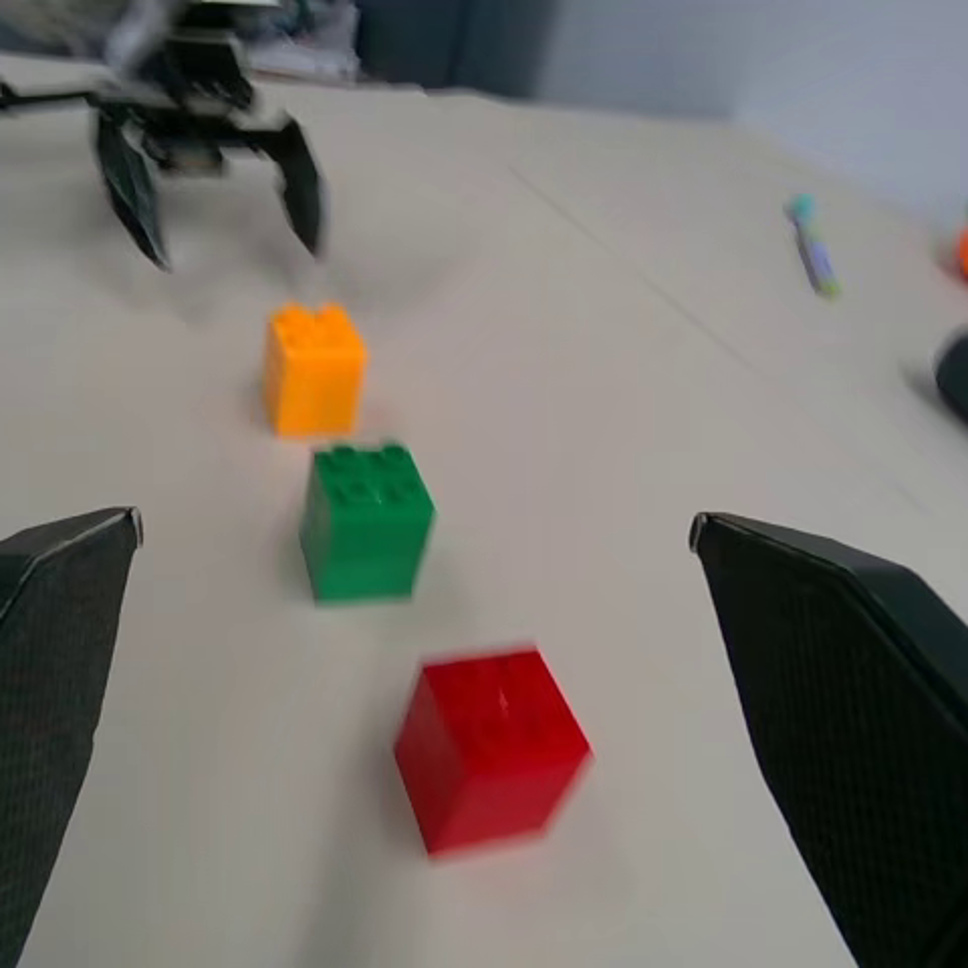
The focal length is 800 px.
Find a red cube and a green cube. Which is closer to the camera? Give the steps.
Red cube: at (495, 745), depth ≈ 16.8 cm
Green cube: at (366, 521), depth ≈ 22.0 cm
Comparison: 16.8 < 22.0
Closer: red cube
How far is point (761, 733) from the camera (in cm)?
8.5
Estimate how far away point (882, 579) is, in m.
0.071
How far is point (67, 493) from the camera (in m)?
0.256
